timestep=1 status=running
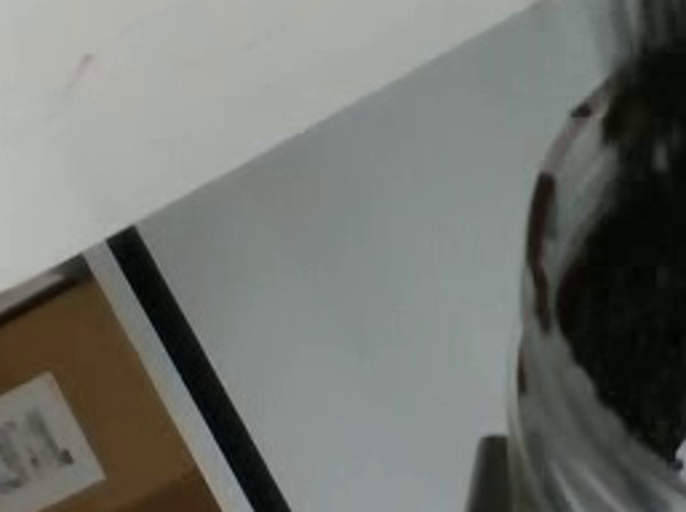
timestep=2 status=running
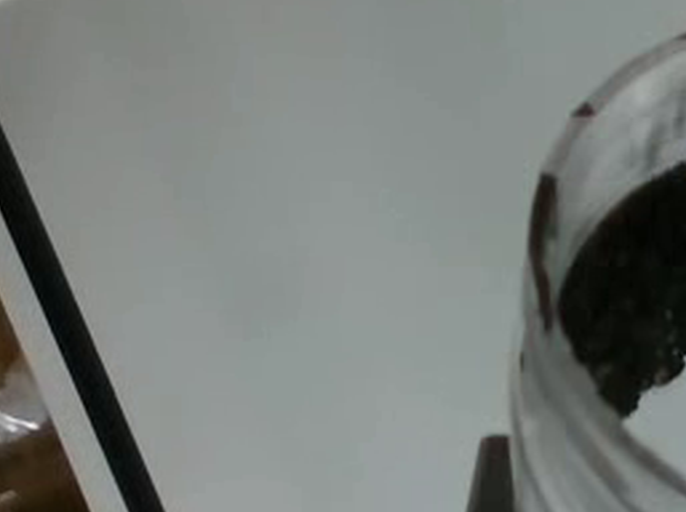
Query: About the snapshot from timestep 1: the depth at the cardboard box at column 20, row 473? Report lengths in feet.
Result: 4.1ft
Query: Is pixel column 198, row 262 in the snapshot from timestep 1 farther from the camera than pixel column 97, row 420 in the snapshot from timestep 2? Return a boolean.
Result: true
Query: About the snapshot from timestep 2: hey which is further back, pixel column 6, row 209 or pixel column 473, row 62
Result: pixel column 473, row 62
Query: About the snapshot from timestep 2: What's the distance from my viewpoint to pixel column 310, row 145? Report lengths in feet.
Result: 3.5ft
